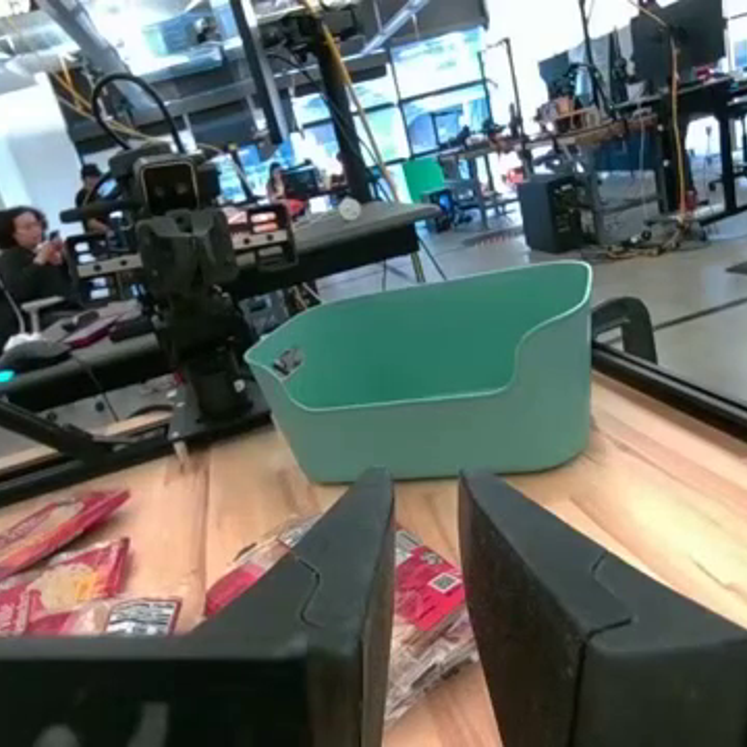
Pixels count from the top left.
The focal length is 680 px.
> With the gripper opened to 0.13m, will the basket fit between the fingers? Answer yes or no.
no
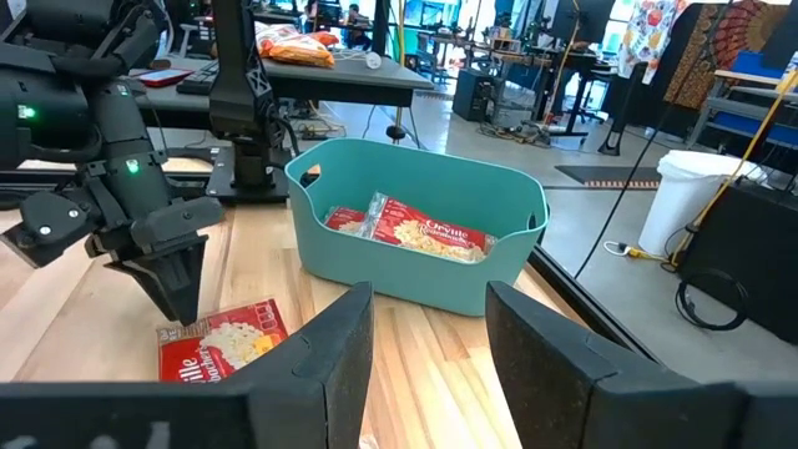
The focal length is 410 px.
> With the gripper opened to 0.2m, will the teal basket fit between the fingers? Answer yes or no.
no
